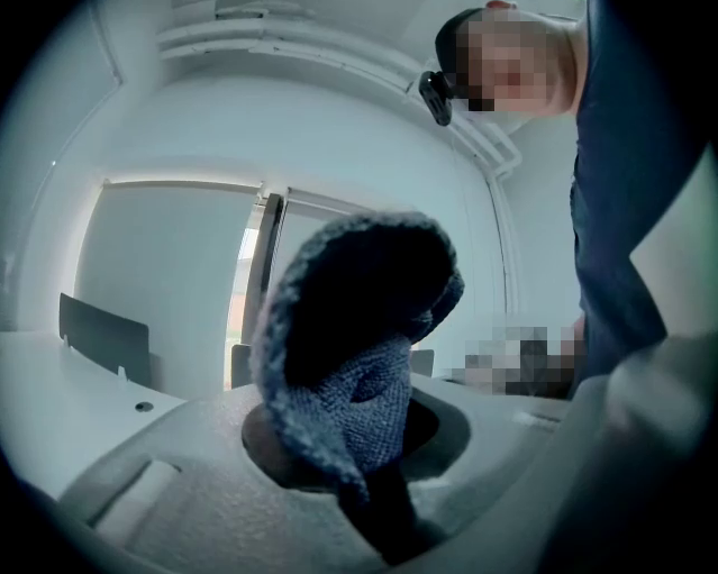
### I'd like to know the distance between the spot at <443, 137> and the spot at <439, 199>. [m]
0.943 m

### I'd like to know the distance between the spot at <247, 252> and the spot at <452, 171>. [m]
1.682 m

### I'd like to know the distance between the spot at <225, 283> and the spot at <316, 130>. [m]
0.989 m

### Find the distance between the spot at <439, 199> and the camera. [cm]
105.9 cm

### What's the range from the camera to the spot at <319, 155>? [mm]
765 mm

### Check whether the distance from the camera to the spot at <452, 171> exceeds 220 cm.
no

